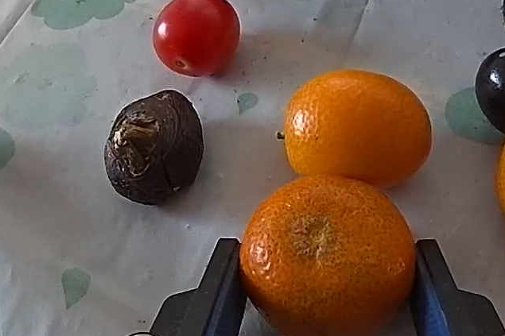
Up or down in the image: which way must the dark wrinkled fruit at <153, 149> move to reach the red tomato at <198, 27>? up
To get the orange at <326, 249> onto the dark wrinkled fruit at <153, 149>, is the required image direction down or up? up
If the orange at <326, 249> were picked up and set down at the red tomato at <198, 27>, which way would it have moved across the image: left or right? left
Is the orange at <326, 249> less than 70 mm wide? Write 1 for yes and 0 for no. 1
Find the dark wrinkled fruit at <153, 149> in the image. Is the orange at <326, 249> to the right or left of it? right
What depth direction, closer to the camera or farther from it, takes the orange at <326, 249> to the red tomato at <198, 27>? farther
